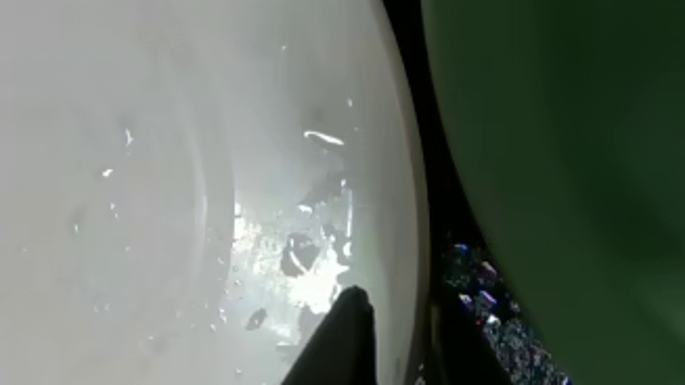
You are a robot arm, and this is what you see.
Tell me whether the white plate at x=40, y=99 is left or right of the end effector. left
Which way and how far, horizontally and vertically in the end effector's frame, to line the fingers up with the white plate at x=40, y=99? left: 5.7 centimetres and up: 2.4 centimetres
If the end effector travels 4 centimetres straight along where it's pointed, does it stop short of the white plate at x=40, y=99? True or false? false
